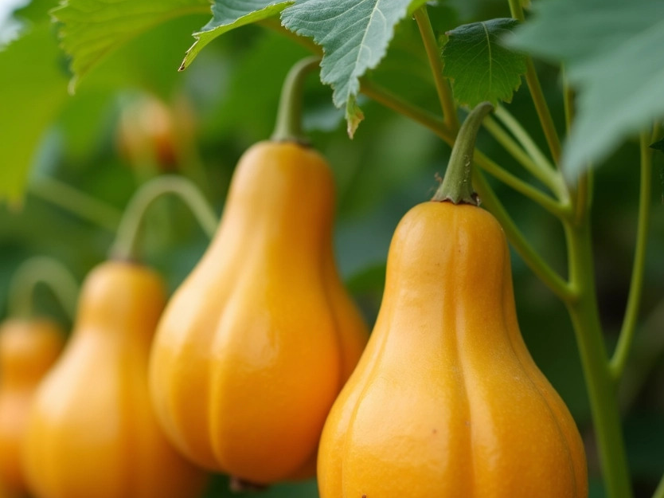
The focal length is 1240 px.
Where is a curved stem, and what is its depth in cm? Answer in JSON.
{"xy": [637, 264], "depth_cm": 63.5}
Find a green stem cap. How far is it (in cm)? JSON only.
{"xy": [462, 161], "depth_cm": 56.5}
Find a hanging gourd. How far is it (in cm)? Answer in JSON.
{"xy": [450, 421], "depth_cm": 52.9}
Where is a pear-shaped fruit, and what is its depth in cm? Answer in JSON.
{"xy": [107, 415], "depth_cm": 73.8}
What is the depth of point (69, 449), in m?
0.735
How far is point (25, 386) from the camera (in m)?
0.927
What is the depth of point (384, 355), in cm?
55.8
